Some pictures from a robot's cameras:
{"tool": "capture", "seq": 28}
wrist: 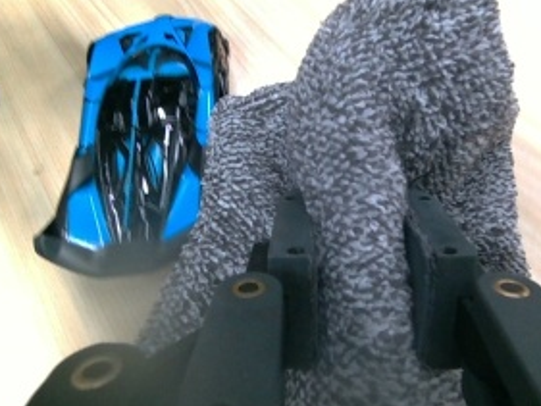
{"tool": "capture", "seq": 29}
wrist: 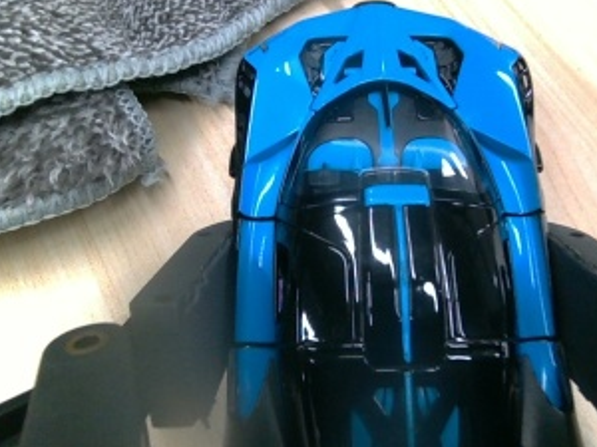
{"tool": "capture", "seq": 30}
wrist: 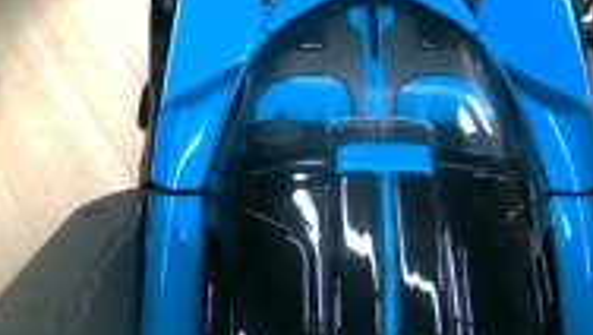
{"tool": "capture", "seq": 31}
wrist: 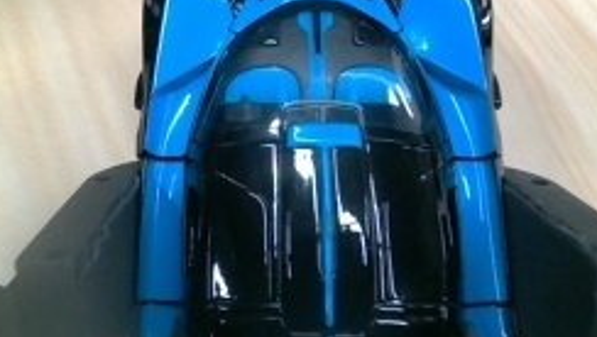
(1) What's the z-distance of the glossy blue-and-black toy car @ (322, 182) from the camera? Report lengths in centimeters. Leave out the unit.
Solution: 7.5
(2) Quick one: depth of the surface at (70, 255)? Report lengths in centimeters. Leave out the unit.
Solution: 6.2
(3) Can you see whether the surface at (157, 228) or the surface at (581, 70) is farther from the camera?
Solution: surface at (581, 70)
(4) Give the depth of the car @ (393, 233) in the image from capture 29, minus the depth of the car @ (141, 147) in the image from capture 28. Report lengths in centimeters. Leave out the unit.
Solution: -11.3
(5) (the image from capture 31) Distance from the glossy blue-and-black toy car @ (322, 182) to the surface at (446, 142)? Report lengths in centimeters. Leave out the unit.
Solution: 2.1
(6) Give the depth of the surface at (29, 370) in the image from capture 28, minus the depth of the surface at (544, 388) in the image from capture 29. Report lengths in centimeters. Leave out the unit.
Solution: 11.5
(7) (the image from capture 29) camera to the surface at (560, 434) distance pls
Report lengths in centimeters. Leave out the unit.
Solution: 6.0
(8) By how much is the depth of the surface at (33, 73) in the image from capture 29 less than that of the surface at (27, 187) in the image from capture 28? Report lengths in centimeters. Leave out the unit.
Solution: 12.2
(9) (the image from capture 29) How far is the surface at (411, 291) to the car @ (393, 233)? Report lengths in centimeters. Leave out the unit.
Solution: 0.9
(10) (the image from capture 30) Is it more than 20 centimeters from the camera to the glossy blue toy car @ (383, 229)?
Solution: no
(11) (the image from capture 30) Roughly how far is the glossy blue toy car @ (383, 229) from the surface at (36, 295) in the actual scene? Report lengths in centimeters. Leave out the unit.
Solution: 3.5
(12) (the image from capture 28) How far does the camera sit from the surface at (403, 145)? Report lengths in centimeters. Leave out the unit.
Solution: 8.1
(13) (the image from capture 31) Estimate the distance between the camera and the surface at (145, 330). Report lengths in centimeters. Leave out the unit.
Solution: 7.5
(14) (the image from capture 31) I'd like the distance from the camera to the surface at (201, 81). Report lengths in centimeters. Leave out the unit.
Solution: 8.5
